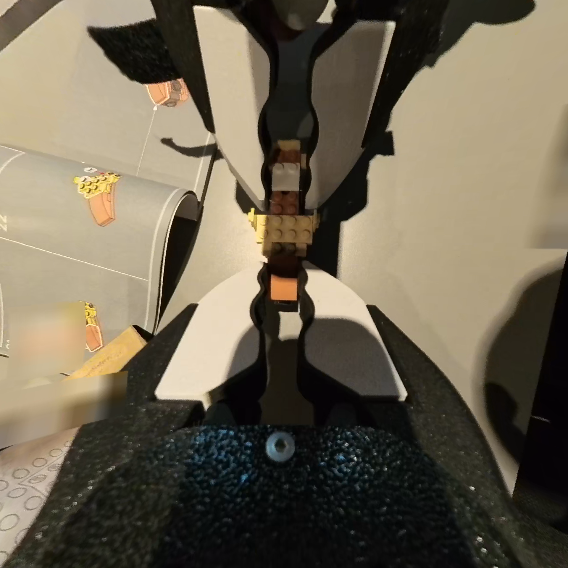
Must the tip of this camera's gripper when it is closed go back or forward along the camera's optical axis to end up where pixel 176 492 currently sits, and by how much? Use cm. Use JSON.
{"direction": "back", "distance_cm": 10.0}

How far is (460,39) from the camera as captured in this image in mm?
177

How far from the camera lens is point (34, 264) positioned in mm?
157

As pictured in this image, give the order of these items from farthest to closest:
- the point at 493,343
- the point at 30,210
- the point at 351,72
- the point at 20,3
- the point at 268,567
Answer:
the point at 20,3, the point at 493,343, the point at 30,210, the point at 351,72, the point at 268,567

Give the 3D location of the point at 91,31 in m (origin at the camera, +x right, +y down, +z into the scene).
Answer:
(-0.093, -0.121, 0.115)

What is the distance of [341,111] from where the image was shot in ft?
0.331

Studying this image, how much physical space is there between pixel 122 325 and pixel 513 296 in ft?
0.934

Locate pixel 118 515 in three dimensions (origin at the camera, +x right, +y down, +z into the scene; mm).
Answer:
(-28, 39, 40)

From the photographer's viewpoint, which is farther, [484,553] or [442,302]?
[442,302]

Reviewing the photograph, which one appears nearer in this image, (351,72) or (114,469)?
(114,469)

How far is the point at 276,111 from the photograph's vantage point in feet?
0.598

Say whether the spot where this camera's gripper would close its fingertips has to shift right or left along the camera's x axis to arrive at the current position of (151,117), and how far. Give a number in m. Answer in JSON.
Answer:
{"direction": "left", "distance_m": 0.101}

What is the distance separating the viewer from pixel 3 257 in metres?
0.155

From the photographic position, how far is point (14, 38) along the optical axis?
194 millimetres

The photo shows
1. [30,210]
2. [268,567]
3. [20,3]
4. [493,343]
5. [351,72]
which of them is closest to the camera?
[268,567]

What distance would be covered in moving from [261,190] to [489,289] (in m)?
0.173

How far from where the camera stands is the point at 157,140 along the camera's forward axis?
0.596 feet

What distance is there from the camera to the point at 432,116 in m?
0.176

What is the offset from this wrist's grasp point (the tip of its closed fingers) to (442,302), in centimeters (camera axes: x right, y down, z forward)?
(11.5, 2.4, 2.9)

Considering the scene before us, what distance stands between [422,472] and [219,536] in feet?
0.124

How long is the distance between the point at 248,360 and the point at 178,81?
22.2cm

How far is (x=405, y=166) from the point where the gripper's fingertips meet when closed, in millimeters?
123

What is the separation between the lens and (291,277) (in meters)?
0.140

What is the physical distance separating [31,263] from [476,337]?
1.009 ft

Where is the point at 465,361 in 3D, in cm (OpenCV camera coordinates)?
(12.9, 5.5, 16.9)

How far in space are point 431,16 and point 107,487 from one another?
0.495 ft
